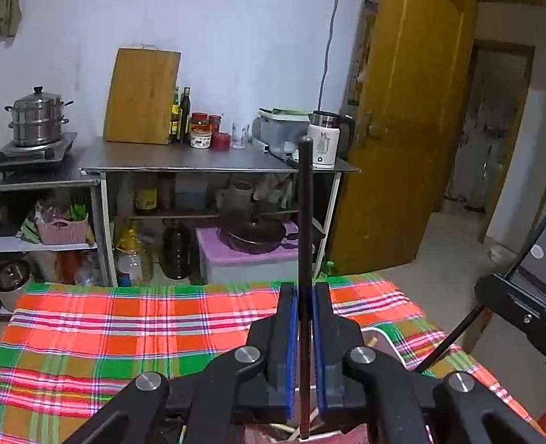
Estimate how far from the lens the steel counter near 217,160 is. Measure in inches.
About 50.9 inches
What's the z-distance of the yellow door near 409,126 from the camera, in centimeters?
About 159.3 centimeters
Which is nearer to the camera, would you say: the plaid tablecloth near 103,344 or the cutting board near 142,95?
The plaid tablecloth
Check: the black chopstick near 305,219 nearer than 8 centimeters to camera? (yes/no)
No
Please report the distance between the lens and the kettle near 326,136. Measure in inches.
About 51.5 inches
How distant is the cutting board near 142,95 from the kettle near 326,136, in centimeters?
About 86.9 centimeters
